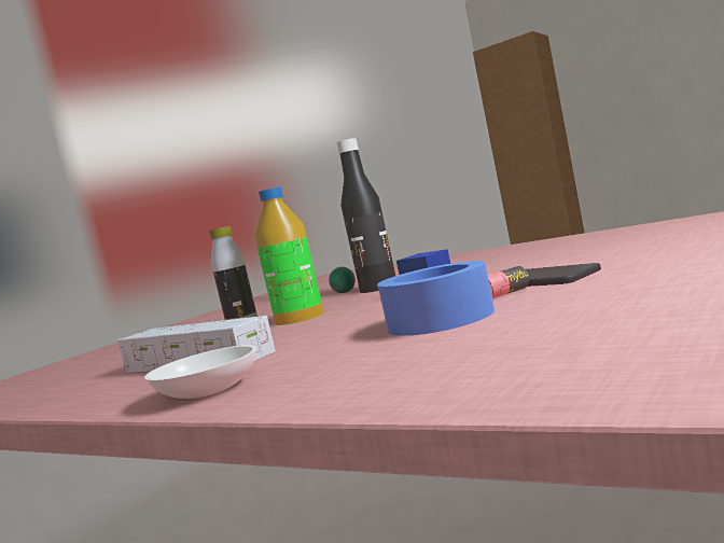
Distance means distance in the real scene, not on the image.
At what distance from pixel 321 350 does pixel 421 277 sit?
0.132 m

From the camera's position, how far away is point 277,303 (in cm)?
84.5

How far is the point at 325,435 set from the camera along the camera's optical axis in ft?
1.299

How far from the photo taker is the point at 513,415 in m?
0.338

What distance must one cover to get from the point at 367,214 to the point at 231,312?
24.5cm

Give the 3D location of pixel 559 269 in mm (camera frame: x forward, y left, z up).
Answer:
(737, -227, 2)

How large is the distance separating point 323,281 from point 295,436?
2.997 ft

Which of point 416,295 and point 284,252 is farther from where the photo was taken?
point 284,252

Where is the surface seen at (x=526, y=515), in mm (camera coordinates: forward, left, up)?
(1509, -386, -574)

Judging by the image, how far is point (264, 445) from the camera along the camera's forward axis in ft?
1.408

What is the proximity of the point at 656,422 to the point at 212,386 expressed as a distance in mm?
349

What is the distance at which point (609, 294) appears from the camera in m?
0.582

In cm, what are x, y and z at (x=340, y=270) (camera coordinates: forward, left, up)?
(103.1, 3.3, 0.1)

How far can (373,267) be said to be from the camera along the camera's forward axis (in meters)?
0.976

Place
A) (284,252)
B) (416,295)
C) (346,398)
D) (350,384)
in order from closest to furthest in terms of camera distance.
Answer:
(346,398) → (350,384) → (416,295) → (284,252)

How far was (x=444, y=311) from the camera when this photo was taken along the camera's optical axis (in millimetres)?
586

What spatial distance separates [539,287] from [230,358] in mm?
336

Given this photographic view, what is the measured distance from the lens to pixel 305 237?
33.69 inches

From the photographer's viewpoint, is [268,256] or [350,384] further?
[268,256]

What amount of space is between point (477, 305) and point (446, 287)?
3.7cm

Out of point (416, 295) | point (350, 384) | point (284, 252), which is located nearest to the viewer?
point (350, 384)

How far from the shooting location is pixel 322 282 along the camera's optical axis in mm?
1302
